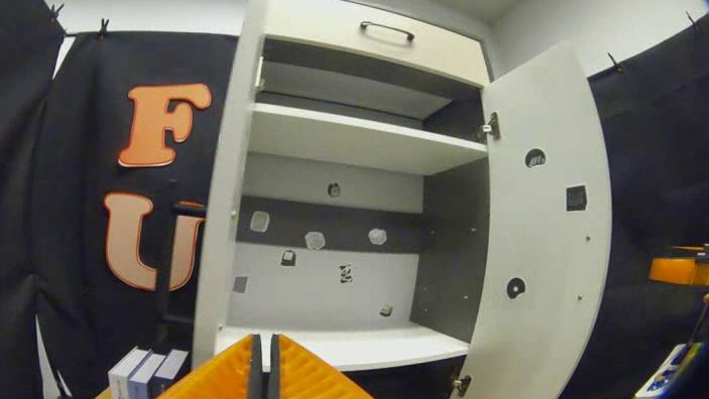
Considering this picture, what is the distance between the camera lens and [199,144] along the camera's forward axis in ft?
1.340

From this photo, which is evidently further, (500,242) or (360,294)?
(360,294)

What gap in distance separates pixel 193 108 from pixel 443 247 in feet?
1.336

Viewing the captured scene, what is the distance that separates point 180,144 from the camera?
40.0cm

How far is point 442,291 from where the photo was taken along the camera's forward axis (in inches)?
14.76

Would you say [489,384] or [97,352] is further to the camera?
[97,352]

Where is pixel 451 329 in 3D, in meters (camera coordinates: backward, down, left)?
(-0.339, 0.170, -0.121)

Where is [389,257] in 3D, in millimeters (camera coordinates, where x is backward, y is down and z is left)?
(-430, 88, -50)

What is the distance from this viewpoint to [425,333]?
358 mm

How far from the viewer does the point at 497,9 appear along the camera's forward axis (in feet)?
3.212

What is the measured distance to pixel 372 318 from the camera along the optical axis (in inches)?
16.39

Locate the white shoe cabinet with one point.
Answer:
(355,143)

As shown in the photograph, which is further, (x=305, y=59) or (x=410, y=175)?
(x=410, y=175)

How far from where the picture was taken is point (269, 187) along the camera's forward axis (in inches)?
14.53

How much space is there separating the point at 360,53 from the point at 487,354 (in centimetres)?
34.4

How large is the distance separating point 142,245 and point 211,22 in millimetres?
662

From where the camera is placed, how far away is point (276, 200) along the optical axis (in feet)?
1.223

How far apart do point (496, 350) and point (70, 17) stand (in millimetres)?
1194
